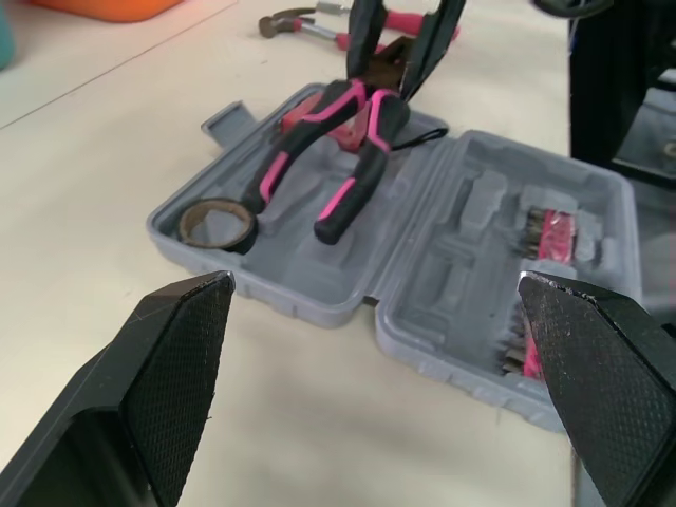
Q: Looking at this photo, what's the depth of the spot at (x=209, y=401)? Answer in mm.
A: 85 millimetres
Q: Which is closer: the spot at (x=203, y=363), the spot at (x=125, y=73)?
A: The spot at (x=203, y=363)
Q: Give the 3D distance separating the spot at (x=203, y=363) and the spot at (x=162, y=361). Answer in mm.
A: 17 millimetres
Q: So how much further back is the spot at (x=576, y=252) than the spot at (x=515, y=323), then? Answer in mm.
A: 31 millimetres
Q: the spot at (x=111, y=125) vs the spot at (x=162, y=361), which is further away
A: The spot at (x=111, y=125)
Q: Estimate the true distance between the spot at (x=515, y=323) and the spot at (x=576, y=252). Answer in mm.
A: 67 millimetres
